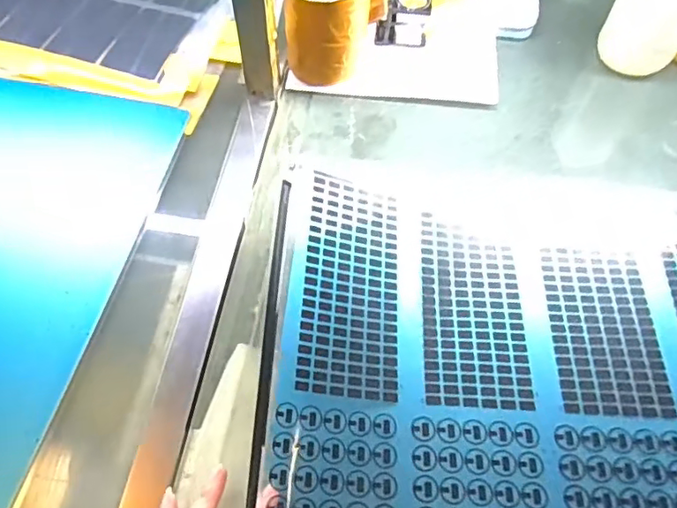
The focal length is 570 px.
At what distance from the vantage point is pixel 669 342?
18.08 inches

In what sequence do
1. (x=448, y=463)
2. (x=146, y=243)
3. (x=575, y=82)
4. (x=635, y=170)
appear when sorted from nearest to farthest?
1. (x=448, y=463)
2. (x=146, y=243)
3. (x=635, y=170)
4. (x=575, y=82)

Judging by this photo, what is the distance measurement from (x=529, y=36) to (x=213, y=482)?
0.55 metres

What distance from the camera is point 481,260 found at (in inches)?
19.28

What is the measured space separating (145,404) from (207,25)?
40.3 centimetres

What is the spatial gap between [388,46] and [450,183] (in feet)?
0.64

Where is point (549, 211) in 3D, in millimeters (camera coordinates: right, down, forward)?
(186, -38, 518)

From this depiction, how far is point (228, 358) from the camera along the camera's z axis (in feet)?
1.47

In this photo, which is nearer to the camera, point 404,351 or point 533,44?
point 404,351

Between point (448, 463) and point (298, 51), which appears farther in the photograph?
point (298, 51)

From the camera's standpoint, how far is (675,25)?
1.890 feet

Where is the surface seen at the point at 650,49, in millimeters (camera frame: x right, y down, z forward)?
(314, -207, 593)

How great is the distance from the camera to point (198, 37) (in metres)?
0.60

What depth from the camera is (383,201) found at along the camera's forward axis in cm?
49.3

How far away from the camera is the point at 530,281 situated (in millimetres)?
482

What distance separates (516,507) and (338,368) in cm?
14.9

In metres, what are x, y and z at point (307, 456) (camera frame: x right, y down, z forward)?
(-0.022, 0.138, 0.395)

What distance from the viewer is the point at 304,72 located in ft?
1.93

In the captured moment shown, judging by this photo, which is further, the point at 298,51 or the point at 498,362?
the point at 298,51

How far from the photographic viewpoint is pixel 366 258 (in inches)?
18.41

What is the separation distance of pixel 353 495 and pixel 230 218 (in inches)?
9.76

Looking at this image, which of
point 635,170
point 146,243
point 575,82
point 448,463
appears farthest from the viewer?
point 575,82

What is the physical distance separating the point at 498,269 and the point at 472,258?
0.02m
